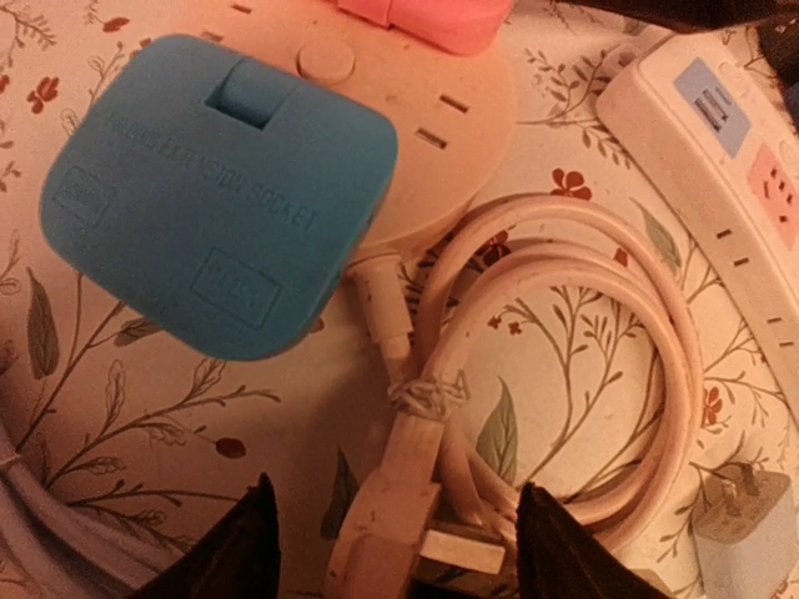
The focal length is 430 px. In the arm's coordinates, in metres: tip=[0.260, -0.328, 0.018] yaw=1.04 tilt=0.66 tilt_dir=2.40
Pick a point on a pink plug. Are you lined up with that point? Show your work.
Pink plug: at (458, 25)
Where the gripper would land, going straight down: (397, 509)
Offset right in the image ≈ 0.011 m
Offset up in the image ≈ 0.113 m
Image right, in the arm's axes = (cos(yaw), sin(yaw)) = (cos(1.04), sin(1.04)) = (0.506, 0.862)
Image up, in the arm's axes = (-sin(yaw), cos(yaw)) = (-0.862, 0.506)
Move = offset right × image right + offset up × image up = 0.011 × (0.506, 0.862) + 0.113 × (-0.862, 0.506) = (-0.092, 0.067) m
New position = tip + move = (0.260, -0.328) + (-0.092, 0.067) = (0.168, -0.261) m
Length of the move = √((-0.092)² + 0.067²) = 0.114 m
Lined up (within 0.02 m)? 0.114 ≥ 0.02, so no
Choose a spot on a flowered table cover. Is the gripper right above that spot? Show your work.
Flowered table cover: at (147, 433)
Where the gripper would land, going straight down: (397, 509)
Offset right in the image ≈ -0.067 m
Offset up in the image ≈ 0.014 m
Image right, in the arm's axes = (cos(yaw), sin(yaw)) = (cos(1.04), sin(1.04)) = (0.506, 0.862)
Image up, in the arm's axes = (-sin(yaw), cos(yaw)) = (-0.862, 0.506)
Move = offset right × image right + offset up × image up = -0.067 × (0.506, 0.862) + 0.014 × (-0.862, 0.506) = (-0.046, -0.051) m
New position = tip + move = (0.260, -0.328) + (-0.046, -0.051) = (0.214, -0.379) m
Length of the move = √((-0.046)² + (-0.051)²) = 0.069 m
Lined up (within 0.02 m)? 0.069 ≥ 0.02, so no
